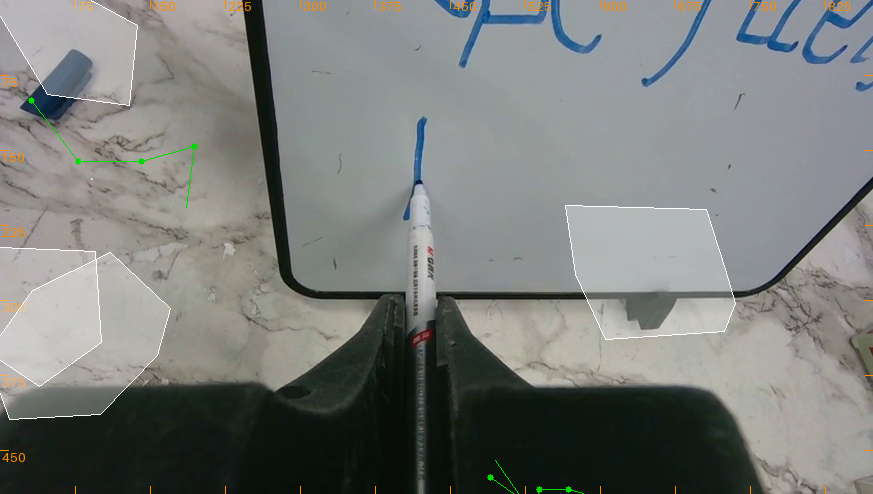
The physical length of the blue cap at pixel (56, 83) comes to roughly 4cm.
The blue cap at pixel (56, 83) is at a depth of 23cm.
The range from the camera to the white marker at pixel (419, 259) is 16cm.
